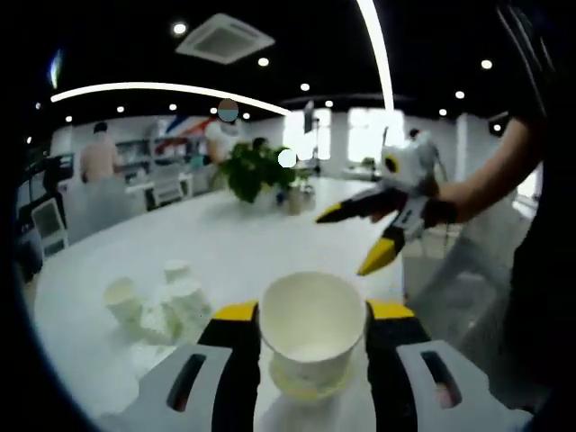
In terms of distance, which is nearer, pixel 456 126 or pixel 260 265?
pixel 260 265

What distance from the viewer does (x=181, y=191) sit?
2.384 metres

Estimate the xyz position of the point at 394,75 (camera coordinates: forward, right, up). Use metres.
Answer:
(2.701, 1.723, 2.903)

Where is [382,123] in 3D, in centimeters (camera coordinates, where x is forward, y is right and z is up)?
(444.2, 200.1, 263.1)

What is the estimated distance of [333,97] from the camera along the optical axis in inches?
159.58

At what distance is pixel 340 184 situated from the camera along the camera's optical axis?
66.40 inches

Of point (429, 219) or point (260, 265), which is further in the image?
point (260, 265)

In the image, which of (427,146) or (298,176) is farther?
(298,176)

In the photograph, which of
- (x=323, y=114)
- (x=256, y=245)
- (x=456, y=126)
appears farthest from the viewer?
(x=323, y=114)

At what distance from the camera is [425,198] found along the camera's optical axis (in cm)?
21.3

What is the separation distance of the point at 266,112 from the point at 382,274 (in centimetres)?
654.8

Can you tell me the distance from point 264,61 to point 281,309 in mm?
3171

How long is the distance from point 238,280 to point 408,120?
539.0 cm

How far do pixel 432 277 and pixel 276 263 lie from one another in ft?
1.100

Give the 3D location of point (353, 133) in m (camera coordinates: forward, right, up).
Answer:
(4.853, 1.258, 2.431)

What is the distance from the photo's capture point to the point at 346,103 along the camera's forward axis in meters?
4.675

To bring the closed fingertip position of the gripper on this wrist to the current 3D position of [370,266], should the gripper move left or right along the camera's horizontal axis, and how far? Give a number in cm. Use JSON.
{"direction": "right", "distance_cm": 6.7}

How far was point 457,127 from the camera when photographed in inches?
134.26

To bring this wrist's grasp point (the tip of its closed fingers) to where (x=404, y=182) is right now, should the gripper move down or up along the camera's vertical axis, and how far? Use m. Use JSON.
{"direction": "up", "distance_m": 0.101}

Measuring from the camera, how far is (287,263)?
1.457ft

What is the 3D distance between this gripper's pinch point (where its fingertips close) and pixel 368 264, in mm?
91

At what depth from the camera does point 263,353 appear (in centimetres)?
21.1

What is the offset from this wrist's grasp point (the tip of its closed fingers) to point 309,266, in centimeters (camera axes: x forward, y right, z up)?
(30.8, 0.5, -5.4)

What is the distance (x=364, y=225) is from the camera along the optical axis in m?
0.695

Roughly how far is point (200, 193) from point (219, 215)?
248.8cm

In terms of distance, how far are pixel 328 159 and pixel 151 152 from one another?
189.94 inches

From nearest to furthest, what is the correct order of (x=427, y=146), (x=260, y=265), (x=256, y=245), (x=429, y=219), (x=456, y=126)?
(x=427, y=146) < (x=429, y=219) < (x=260, y=265) < (x=256, y=245) < (x=456, y=126)
